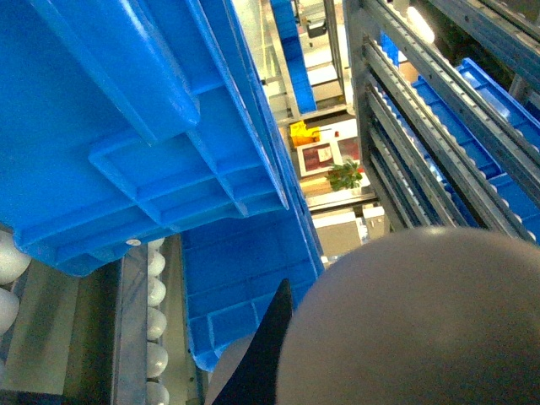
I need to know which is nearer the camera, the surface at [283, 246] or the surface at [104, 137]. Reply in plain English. The surface at [104, 137] is in front.
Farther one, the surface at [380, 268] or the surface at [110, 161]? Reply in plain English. The surface at [110, 161] is the more distant one.
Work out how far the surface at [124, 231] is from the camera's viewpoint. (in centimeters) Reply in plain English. Maybe 22.2 cm.
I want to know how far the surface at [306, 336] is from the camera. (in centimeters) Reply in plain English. About 6.9 cm.
